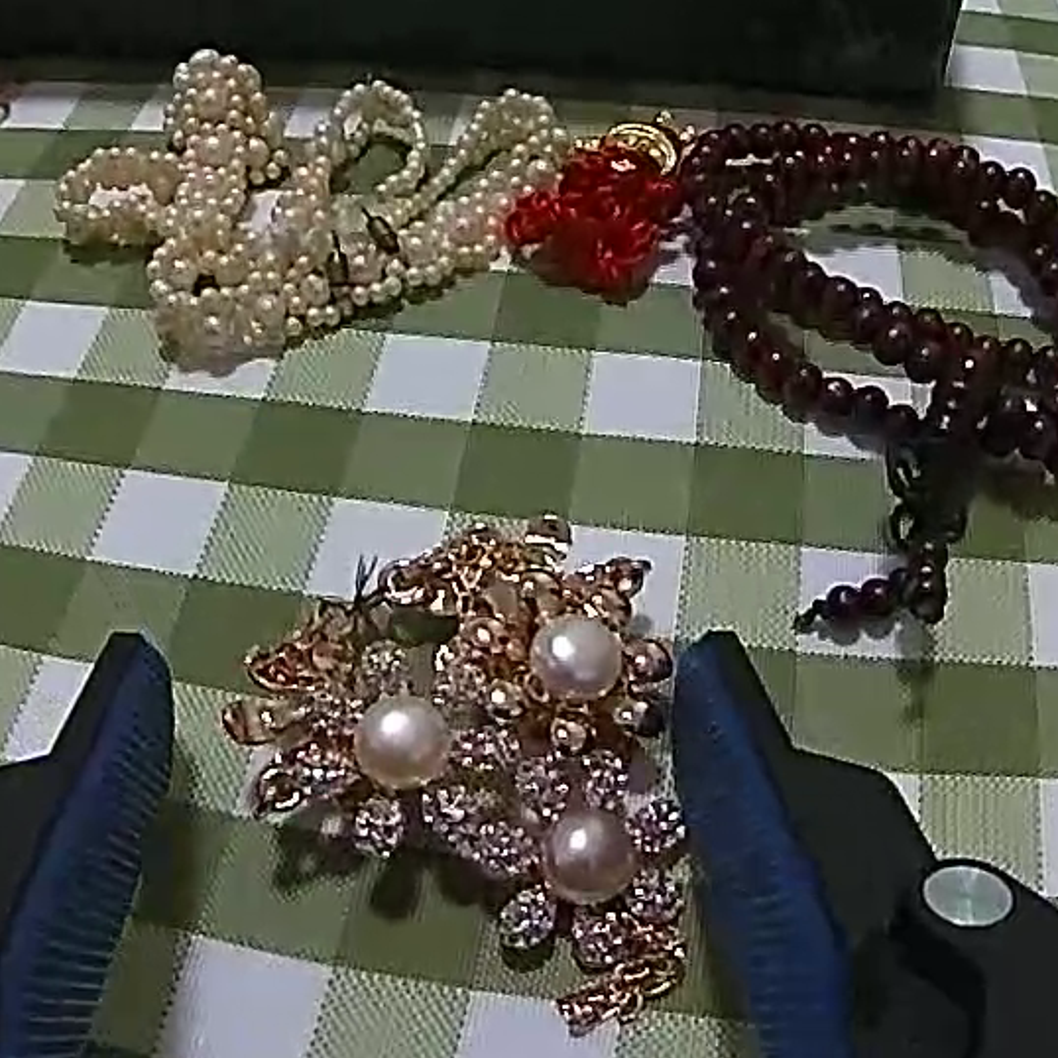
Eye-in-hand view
Query: To pick up the red knot, how wide is it across?
a) 19mm
b) 34mm
c) 63mm
Result: a
